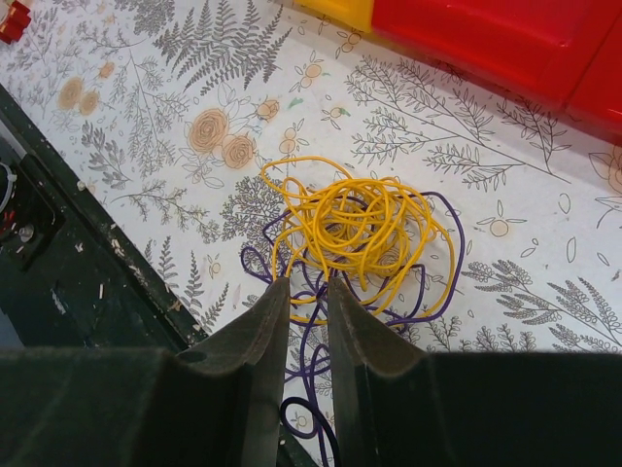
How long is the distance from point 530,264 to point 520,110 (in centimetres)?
8.8

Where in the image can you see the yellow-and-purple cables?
(355, 221)

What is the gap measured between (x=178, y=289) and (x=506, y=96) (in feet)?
0.833

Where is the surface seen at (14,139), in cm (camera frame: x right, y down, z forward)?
(-35.4, -11.7, 44.9)

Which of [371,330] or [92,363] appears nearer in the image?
[92,363]

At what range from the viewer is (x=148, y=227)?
1.036 feet

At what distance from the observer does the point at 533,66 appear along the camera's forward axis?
180 millimetres

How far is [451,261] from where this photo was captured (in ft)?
0.695

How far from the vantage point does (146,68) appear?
1.202ft

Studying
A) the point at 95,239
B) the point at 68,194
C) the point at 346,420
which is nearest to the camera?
the point at 346,420

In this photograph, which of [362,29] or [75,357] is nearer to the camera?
[75,357]

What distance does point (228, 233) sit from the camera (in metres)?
0.280

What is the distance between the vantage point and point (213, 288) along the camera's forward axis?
27.5 centimetres

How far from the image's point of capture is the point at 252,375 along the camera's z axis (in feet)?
0.224

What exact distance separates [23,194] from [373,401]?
0.467 m

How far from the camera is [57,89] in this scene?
425 millimetres

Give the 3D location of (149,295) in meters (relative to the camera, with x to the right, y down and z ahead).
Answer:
(-0.133, 0.047, 0.312)

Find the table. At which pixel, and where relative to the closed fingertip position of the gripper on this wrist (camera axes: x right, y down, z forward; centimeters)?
[505,282], offset (10.3, 0.4, 4.9)

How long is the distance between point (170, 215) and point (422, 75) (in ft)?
0.703
